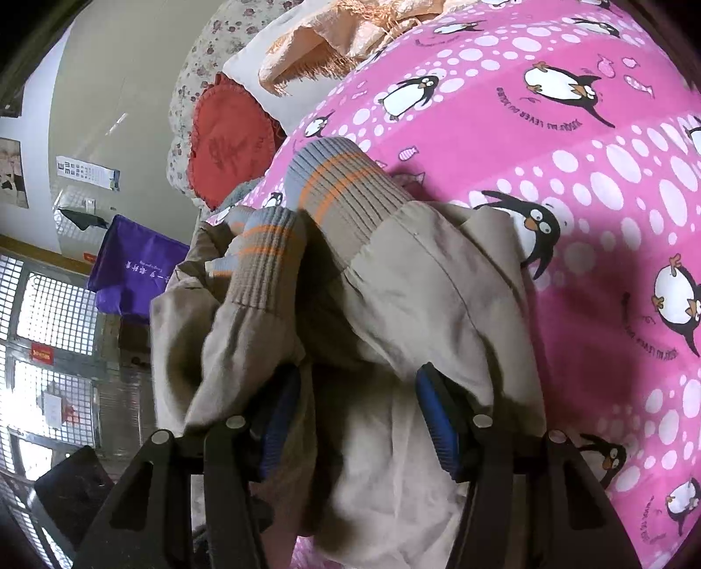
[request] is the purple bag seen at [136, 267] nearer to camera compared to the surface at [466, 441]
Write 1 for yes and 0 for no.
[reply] 0
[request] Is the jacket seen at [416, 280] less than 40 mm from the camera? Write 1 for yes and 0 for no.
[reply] 0
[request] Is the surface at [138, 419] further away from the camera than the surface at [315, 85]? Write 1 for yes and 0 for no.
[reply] 1
